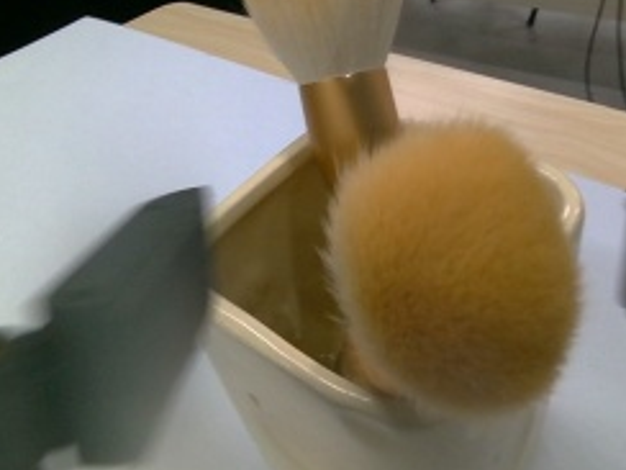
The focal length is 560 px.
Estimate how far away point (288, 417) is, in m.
0.13
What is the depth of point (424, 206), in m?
0.06
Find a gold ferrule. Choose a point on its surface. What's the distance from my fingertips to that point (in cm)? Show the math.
Where the fingertips would meet: pixel (412, 216), depth ≈ 11.2 cm
Gold ferrule: pixel (347, 104), depth ≈ 14.4 cm
Forward = object depth − fingertip depth = 14.4 − 11.2 = 3.2 cm
Right of the fingertips ≈ -1.4 cm
Down from the fingertips ≈ -2.7 cm
Straight-line distance = √(forward² + right² + down²) = √(3.2² + (-1.4)² + (-2.7)²) = 4.4 cm
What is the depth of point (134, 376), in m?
0.06
